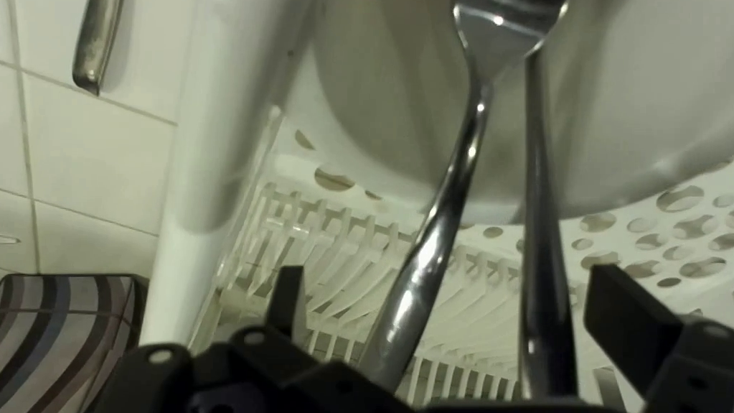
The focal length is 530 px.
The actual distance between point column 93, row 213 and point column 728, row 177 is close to 37.4 centimeters.
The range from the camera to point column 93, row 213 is 35.1 centimeters.
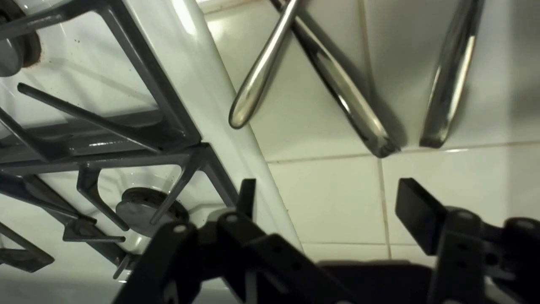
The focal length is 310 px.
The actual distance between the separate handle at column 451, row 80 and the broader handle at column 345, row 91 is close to 5.4 centimeters.
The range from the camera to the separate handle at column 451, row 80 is 16.2 centimeters.
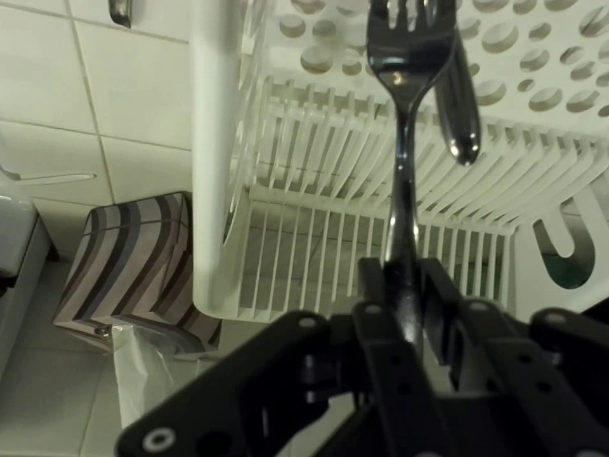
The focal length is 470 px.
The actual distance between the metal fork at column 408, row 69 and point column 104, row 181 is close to 39.5 centimeters.
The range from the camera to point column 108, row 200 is 49.8 centimeters.
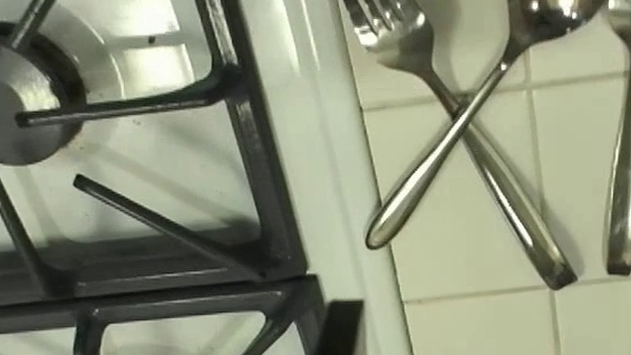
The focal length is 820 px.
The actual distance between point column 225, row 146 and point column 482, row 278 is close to 15.6 centimeters.
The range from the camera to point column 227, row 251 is 43.1 centimeters.
